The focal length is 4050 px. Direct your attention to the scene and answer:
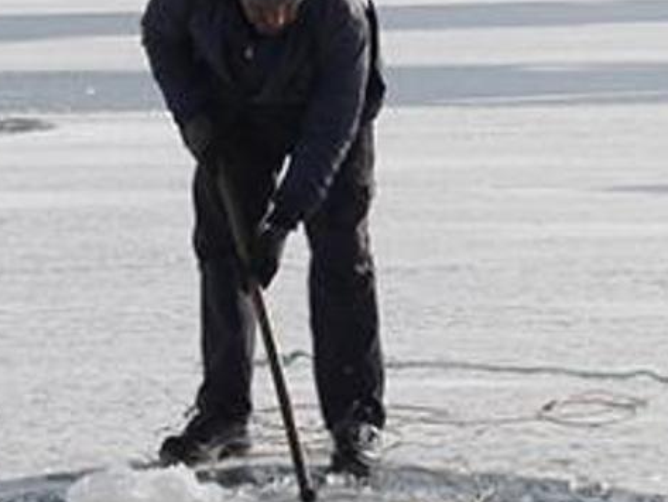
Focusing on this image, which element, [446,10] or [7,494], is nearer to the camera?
[7,494]

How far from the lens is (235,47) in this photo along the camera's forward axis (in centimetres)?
972

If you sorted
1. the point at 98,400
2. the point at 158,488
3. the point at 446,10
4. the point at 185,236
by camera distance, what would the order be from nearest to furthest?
the point at 158,488 → the point at 98,400 → the point at 185,236 → the point at 446,10

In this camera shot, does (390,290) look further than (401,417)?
Yes

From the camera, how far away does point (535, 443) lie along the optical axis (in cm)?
1034

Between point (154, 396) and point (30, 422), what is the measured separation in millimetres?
497

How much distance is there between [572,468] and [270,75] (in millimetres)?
1257

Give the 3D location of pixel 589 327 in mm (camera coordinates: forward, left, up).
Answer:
(12073, -762, -227)

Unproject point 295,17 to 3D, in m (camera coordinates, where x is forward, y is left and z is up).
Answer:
(9.60, 0.09, 0.55)

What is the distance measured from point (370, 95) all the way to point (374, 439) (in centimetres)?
85

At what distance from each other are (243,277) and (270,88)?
1.75ft

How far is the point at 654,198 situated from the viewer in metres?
15.1

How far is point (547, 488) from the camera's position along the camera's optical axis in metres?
9.73

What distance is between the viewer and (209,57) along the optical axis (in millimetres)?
9704

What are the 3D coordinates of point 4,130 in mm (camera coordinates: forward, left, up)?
(18045, 1464, 534)

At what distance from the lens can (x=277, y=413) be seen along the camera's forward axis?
35.6 ft

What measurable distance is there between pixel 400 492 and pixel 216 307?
0.76 meters

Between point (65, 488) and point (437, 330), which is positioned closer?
point (65, 488)

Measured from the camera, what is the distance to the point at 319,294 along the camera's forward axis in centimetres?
1003

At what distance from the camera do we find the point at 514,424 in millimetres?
10586

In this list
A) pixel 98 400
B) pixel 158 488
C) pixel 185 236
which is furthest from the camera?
pixel 185 236

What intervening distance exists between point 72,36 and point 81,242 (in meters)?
10.3

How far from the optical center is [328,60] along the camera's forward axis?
9.65m
